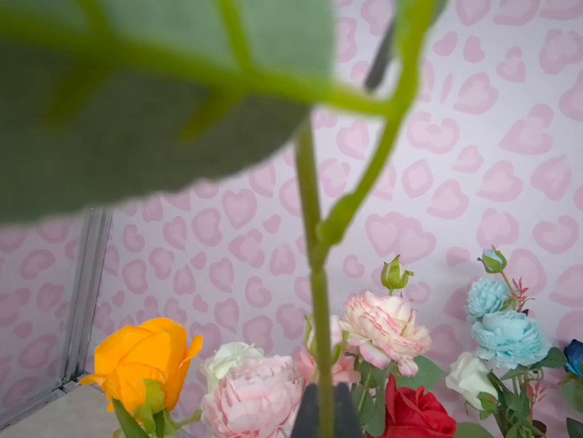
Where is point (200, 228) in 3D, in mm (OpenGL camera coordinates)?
(-179, -19, -665)

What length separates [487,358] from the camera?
13.02 inches

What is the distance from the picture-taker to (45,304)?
70.3cm

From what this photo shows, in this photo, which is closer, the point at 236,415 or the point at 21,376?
the point at 236,415

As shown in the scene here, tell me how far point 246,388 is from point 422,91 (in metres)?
0.49

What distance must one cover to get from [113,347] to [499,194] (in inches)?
20.56

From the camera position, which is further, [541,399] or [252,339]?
[252,339]

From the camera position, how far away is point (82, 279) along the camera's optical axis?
738 mm

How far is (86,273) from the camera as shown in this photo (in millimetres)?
737

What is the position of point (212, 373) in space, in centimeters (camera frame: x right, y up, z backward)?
(-5.3, -9.9, -22.5)

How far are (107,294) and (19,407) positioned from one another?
0.24 meters

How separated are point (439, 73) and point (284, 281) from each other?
43.1 cm

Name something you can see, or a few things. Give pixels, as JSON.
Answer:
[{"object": "blue rose", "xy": [317, 286]}]

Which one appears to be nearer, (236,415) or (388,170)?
(236,415)

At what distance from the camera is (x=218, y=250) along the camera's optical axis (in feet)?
2.15

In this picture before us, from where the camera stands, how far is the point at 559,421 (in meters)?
0.46

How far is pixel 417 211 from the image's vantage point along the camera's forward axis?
0.52 meters

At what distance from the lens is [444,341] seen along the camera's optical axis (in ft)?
1.68
